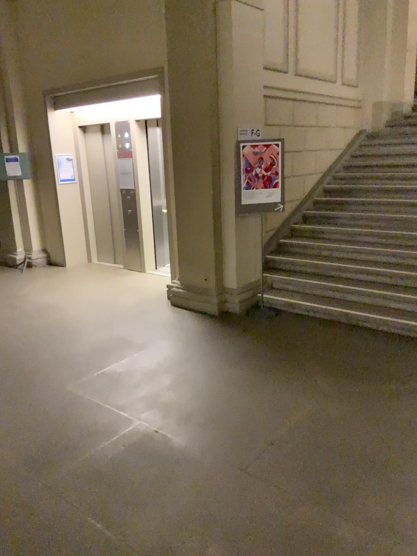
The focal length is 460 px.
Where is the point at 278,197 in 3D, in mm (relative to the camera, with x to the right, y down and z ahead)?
(730, -770, 4773)

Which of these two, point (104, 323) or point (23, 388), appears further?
point (104, 323)

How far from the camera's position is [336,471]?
250cm

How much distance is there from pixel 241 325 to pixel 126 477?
2.38 m

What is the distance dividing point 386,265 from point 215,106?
244 cm

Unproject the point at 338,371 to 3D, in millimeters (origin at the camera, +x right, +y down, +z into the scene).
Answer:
(1025, 777, 3594)

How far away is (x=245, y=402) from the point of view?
321cm

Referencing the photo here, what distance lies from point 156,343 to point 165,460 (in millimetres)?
1752

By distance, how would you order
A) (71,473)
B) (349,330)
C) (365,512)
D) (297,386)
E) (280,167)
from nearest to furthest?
(365,512) → (71,473) → (297,386) → (349,330) → (280,167)

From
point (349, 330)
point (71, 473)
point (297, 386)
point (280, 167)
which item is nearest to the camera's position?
point (71, 473)

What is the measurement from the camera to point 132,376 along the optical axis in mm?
3662

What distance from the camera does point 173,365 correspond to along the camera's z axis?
3.85 metres

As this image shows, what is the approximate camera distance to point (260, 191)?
15.3 ft

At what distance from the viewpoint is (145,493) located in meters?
2.38

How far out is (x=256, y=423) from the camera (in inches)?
116

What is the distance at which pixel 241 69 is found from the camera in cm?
465

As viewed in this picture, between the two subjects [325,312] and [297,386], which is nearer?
[297,386]

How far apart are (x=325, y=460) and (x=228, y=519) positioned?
27.5 inches

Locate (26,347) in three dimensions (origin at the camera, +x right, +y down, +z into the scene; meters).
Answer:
(-1.68, 0.70, 4.25)

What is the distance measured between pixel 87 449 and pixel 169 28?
4063 mm

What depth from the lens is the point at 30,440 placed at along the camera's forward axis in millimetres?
2863

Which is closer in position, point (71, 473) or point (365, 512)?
point (365, 512)

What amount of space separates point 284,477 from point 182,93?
3.81m
